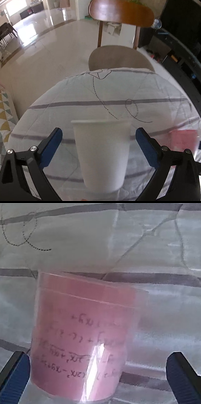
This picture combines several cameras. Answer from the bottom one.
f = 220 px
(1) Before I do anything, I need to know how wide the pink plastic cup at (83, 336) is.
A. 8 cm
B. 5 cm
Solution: B
